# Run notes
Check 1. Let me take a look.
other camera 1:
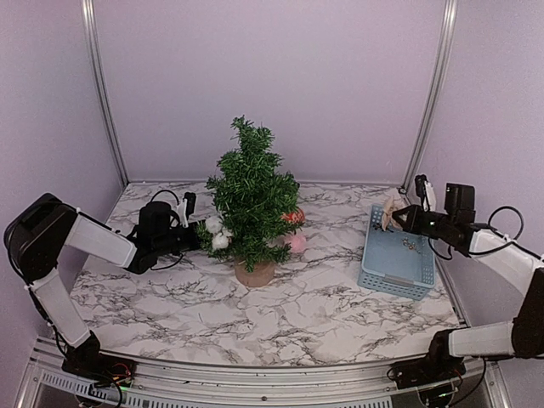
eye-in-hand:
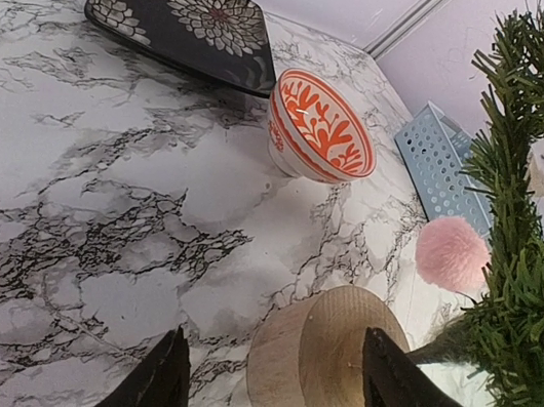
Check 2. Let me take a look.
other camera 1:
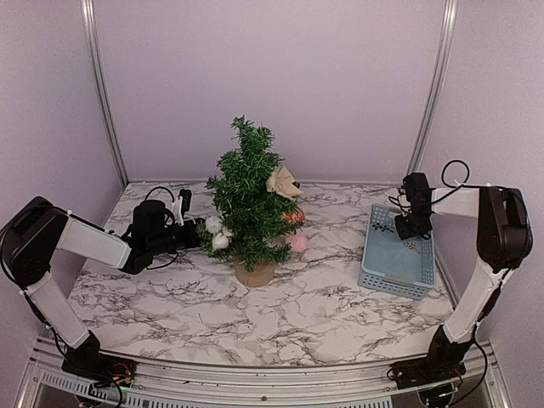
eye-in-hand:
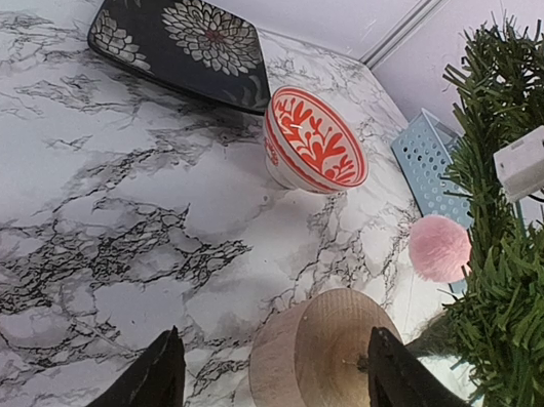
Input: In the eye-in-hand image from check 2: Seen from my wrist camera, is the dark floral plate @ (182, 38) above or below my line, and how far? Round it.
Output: up 3 in
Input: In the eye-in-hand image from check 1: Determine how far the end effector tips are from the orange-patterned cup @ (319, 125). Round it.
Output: about 11 in
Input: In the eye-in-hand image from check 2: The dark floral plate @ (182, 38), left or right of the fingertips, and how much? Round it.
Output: left 4 in
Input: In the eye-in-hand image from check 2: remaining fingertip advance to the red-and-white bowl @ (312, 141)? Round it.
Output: about 11 in
